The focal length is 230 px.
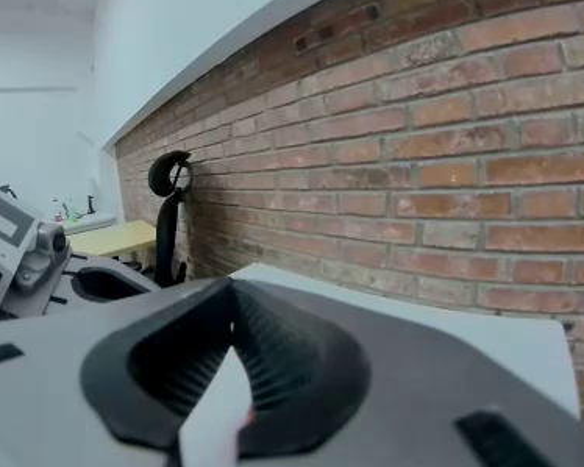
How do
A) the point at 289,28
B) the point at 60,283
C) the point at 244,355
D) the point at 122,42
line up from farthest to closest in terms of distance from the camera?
the point at 122,42
the point at 289,28
the point at 60,283
the point at 244,355

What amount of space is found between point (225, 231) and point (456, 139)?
0.74 metres

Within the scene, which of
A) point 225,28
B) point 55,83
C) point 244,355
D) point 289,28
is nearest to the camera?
point 244,355

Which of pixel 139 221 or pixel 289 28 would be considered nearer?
pixel 289 28

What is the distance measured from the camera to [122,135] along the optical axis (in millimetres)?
1265

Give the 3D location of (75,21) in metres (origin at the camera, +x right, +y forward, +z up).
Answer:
(-2.182, 1.122, 2.072)

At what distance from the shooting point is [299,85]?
0.50 m

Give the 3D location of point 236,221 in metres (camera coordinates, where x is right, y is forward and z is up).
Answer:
(-0.187, 0.798, 0.039)

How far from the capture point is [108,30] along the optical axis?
94.9 centimetres

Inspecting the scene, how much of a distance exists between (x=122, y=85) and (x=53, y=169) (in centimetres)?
135.7

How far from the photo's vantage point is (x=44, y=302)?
0.386ft

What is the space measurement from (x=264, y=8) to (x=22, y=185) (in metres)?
2.47

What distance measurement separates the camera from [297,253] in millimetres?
676

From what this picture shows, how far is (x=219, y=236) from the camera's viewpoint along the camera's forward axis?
2.913 ft

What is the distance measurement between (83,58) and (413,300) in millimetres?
3042

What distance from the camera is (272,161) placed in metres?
0.63

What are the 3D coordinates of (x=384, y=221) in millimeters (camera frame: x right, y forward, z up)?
(195, 502, 21)

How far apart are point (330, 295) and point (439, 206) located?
0.31 metres

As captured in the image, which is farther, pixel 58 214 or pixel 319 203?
pixel 58 214

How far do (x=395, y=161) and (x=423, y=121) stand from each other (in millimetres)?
93

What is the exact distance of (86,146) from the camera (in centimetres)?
160.7

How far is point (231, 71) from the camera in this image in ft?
1.97

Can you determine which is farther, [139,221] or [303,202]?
[139,221]
